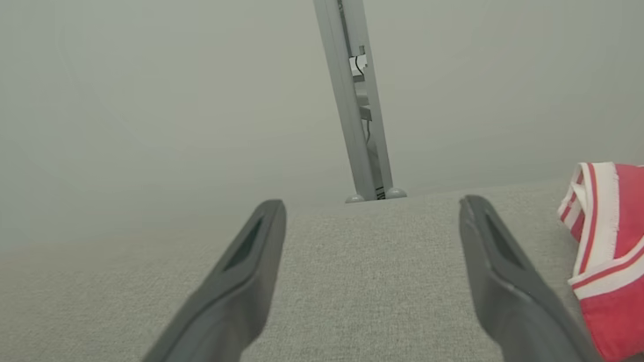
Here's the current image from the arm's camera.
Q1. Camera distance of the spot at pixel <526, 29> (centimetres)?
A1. roughly 60.0 cm

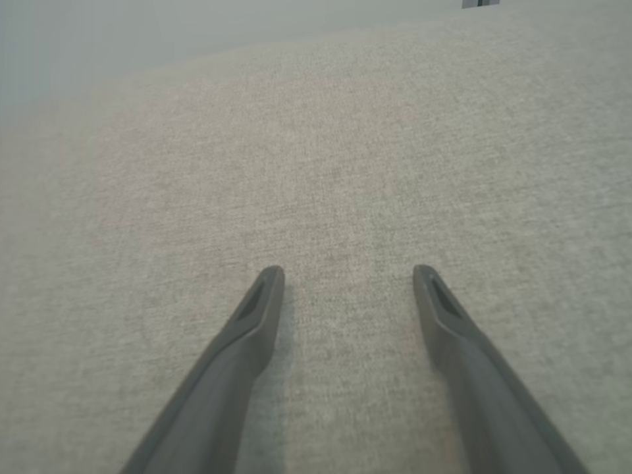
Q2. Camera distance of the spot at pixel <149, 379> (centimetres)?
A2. roughly 9.8 cm

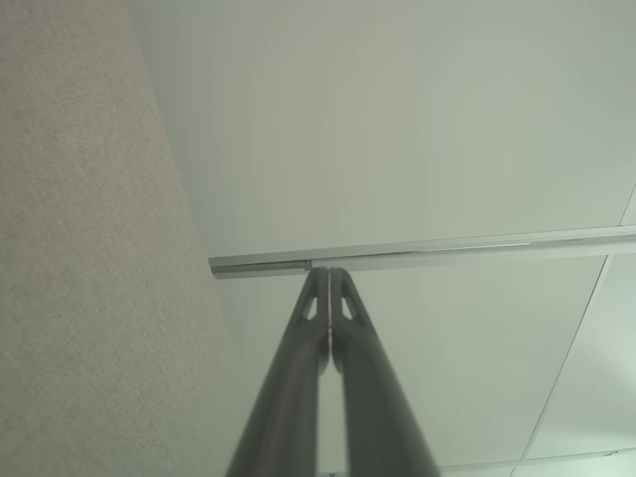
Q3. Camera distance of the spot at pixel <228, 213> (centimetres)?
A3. roughly 69.2 cm

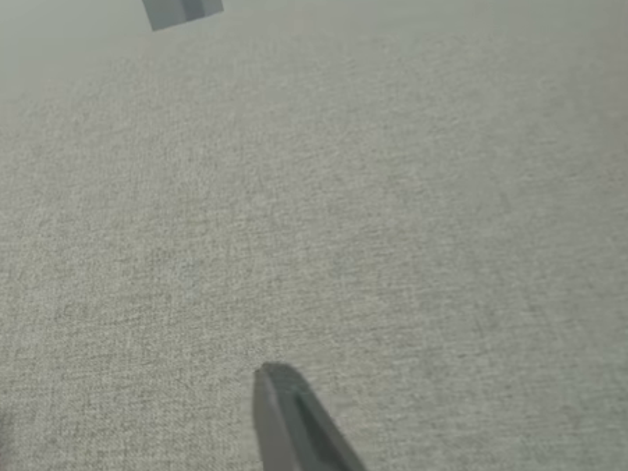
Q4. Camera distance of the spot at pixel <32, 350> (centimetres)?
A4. roughly 19.8 cm

